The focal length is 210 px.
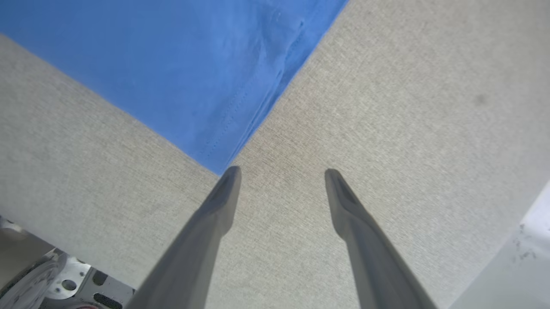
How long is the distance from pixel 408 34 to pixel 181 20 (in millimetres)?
159

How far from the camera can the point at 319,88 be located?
0.151 m

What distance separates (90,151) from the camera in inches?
5.76

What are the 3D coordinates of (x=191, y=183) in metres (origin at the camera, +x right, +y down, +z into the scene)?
(-0.061, 0.022, 0.156)

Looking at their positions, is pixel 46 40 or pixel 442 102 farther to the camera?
pixel 442 102

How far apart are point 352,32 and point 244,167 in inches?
4.83

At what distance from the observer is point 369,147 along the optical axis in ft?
0.539

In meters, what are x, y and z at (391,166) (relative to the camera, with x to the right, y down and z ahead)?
(0.093, 0.010, 0.170)

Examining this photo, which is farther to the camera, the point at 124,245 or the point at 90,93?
the point at 124,245

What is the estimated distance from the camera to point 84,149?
0.478 ft

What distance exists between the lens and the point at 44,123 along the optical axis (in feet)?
0.459

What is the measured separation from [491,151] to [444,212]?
0.069m

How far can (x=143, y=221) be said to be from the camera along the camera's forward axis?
0.534 feet

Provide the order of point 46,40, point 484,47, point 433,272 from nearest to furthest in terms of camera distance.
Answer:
point 46,40 < point 484,47 < point 433,272

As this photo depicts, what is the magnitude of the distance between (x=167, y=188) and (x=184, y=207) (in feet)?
0.060

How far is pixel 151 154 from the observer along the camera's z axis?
0.149 meters

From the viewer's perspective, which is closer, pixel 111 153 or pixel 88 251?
pixel 111 153

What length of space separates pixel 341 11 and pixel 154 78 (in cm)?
13.4

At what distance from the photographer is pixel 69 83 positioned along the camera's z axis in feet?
0.443

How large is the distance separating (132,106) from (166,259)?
0.117m

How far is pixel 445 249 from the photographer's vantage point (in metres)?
0.199

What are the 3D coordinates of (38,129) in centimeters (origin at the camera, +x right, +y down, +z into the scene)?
(-16.6, -1.8, 14.1)

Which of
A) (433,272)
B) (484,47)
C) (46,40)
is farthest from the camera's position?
(433,272)
